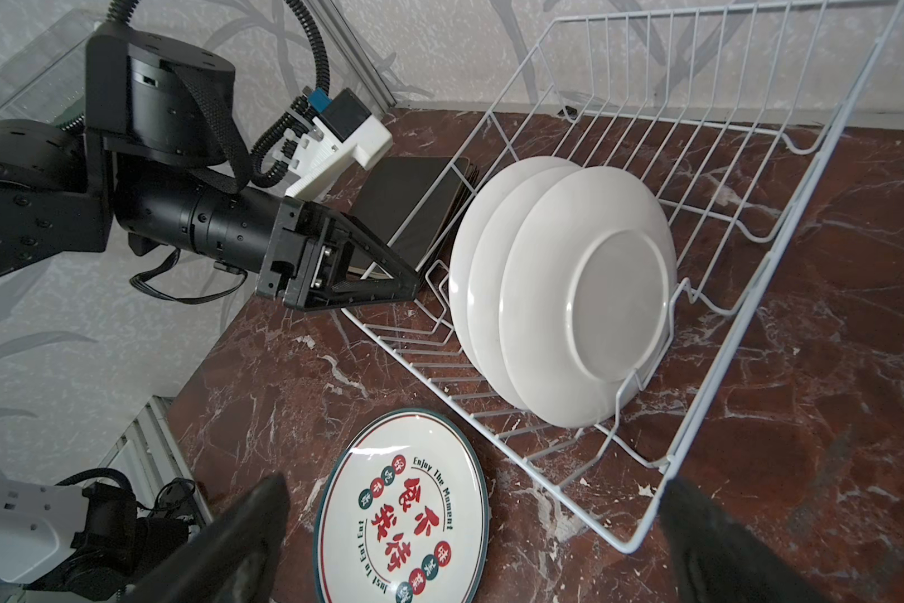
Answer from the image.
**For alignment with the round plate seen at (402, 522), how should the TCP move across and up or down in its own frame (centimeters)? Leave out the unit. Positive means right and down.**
(-6.4, 29.0)

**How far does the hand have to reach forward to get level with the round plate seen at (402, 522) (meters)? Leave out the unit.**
0.175

